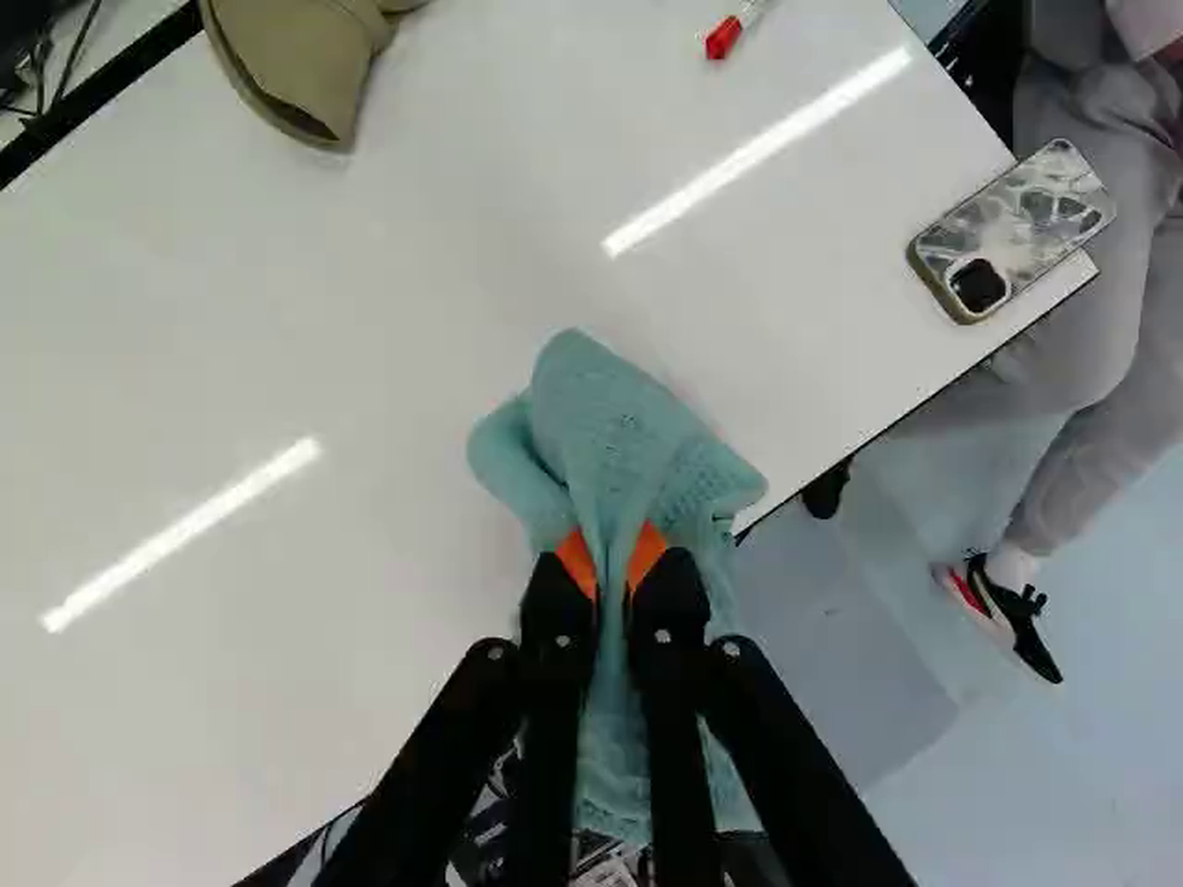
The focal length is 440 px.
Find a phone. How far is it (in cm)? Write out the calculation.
Pixel: (1017, 231)
Endpoints: (981, 189), (1043, 274)
Span in the image = √((1043 − 981)² + (274 − 189)²) = 105 px
Actual span ≈ 7.9 cm
Depth = focal length × actual span / span in the image = 440 × 7.9 / 105 = 33.1 cm
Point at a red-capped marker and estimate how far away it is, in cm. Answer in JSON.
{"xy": [725, 37], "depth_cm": 32.6}
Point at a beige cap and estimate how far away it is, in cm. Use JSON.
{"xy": [305, 56], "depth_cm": 31.5}
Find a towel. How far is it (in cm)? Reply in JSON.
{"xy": [629, 435], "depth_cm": 19.7}
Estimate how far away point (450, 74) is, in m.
0.34
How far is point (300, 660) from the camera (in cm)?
32.7
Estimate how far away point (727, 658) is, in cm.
12.1
